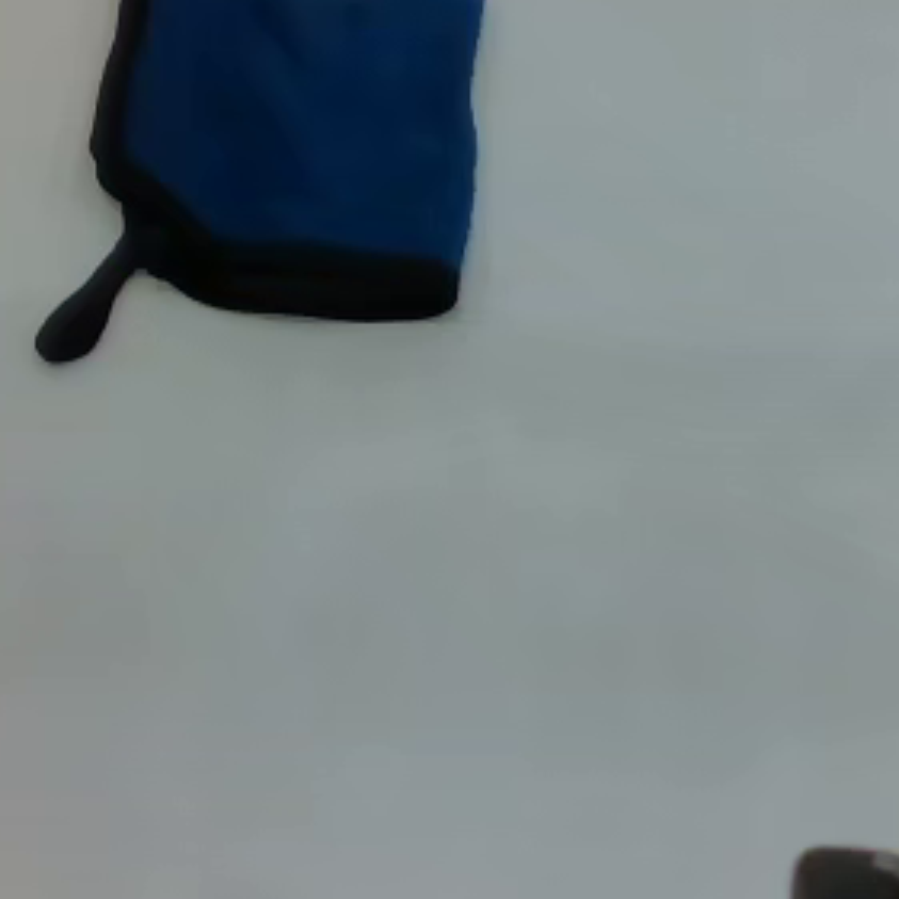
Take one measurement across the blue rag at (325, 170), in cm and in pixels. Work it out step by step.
Actual span: about 10.8 cm
Edges: (94, 153), (471, 181)
Apparent span = sqrt((471 - 94)^2 + (181 - 153)^2) = 378 px
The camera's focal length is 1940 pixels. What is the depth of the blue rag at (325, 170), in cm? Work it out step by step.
Distance = focal length * actual span / apparent span = 1940 * 10.8 / 378 = 55.4 cm
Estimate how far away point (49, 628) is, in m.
0.495
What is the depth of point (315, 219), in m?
0.542
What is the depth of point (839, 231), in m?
0.558
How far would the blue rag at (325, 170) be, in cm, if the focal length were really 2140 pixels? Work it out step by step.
Distance = focal length * actual span / apparent span = 2140 * 10.8 / 378 = 61.1 cm
